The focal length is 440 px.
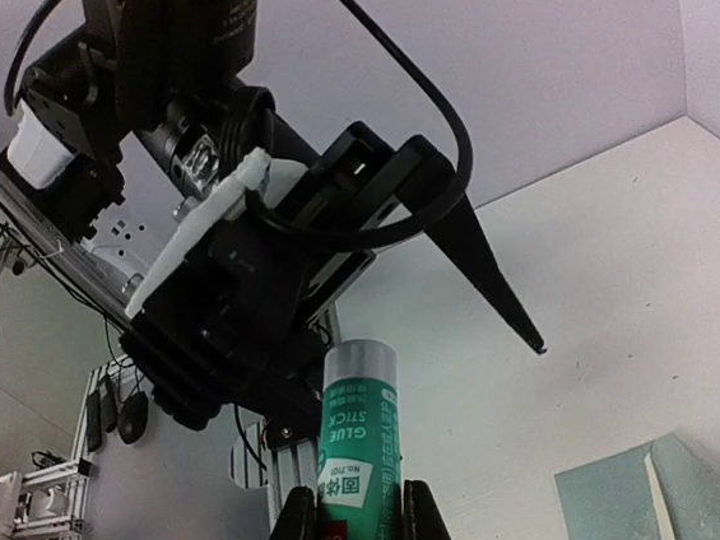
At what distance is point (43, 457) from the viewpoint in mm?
1564

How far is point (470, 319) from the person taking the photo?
1.804 ft

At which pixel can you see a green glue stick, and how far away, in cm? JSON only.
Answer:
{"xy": [361, 448], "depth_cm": 9.0}

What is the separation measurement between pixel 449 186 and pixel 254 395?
0.350 ft

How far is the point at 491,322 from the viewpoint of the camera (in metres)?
0.532

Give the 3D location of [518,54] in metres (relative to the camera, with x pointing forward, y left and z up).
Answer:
(0.523, -0.214, 0.296)

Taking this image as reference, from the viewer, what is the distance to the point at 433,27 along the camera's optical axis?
491 millimetres

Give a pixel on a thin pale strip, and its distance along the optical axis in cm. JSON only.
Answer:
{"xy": [659, 512], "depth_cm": 29.7}

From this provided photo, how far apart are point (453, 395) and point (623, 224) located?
335mm

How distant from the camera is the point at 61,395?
4.522ft

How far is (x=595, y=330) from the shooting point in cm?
45.7

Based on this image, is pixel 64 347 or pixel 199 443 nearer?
pixel 199 443

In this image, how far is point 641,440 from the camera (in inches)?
13.86

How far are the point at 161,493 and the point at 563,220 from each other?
724 mm

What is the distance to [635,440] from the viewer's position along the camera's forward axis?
0.356m

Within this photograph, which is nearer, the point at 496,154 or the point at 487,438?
the point at 487,438

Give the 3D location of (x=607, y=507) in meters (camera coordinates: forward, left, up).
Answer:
(0.327, -0.234, -0.223)

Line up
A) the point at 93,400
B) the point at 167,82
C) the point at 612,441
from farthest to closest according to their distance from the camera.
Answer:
the point at 93,400, the point at 612,441, the point at 167,82

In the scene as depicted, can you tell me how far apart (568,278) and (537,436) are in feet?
0.704
